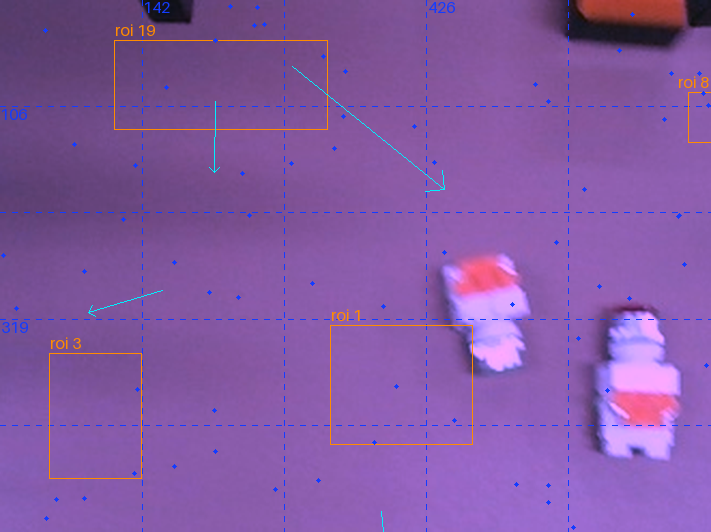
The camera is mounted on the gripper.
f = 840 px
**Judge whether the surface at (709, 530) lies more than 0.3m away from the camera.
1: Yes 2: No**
1: Yes

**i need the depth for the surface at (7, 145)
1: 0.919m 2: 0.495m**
2: 0.495m

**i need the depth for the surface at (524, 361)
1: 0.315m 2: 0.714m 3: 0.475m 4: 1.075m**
3: 0.475m

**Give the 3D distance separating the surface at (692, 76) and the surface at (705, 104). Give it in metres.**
0.020m

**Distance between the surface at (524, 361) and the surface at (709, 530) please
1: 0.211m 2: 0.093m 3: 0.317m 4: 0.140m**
4: 0.140m

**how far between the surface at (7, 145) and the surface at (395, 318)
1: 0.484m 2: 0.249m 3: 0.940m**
2: 0.249m

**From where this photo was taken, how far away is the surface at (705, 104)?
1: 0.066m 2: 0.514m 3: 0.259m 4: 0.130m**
2: 0.514m

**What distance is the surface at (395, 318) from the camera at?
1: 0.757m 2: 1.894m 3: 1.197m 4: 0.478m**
4: 0.478m

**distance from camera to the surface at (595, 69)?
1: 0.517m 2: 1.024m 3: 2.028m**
1: 0.517m

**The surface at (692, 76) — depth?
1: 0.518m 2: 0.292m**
1: 0.518m

